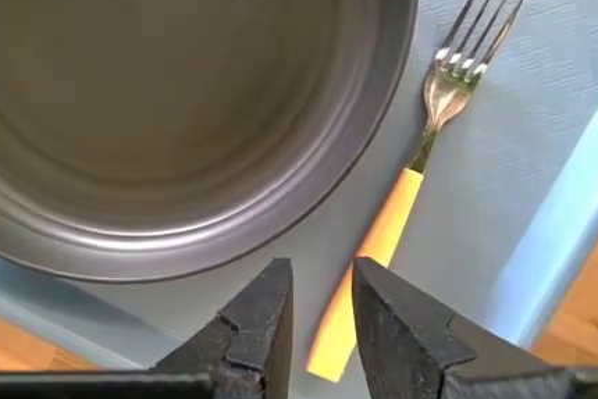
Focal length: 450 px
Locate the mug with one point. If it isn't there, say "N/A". N/A
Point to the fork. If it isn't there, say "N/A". (422, 156)
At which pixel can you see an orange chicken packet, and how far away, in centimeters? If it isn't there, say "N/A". N/A
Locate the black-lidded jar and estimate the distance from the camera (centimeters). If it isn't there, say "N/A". N/A
